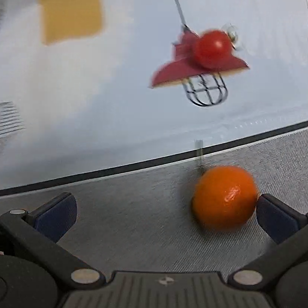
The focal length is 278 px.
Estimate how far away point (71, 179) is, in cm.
18.2
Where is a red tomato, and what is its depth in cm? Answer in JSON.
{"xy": [213, 49], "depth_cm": 20.5}
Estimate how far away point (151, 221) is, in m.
0.169
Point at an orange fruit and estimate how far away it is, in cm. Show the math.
Pixel: (224, 198)
Endpoints: (224, 165), (226, 231)
Size in the image = √((226 − 224)² + (231 − 165)²) = 66 px
Physical size ≈ 3.8 cm
Depth = focal length × physical size ÷ size in the image = 278 × 3.8 ÷ 66 = 16.0 cm
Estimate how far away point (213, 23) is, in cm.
23.6
